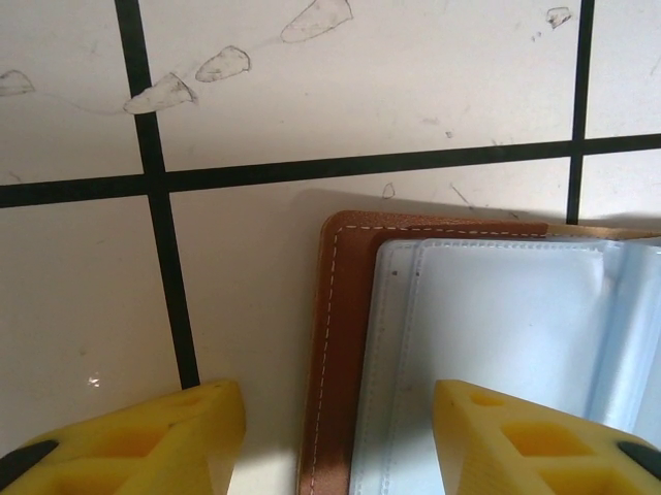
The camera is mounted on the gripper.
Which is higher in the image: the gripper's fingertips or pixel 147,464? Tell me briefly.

The gripper's fingertips are higher in the image.

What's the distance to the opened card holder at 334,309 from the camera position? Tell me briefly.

Depth: 3.5 inches.

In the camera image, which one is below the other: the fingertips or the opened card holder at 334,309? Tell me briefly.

The fingertips appear below the opened card holder at 334,309 in the camera image.

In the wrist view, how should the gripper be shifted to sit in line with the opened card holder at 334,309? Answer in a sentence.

0.0 inches left and 0.8 inches up should do it.

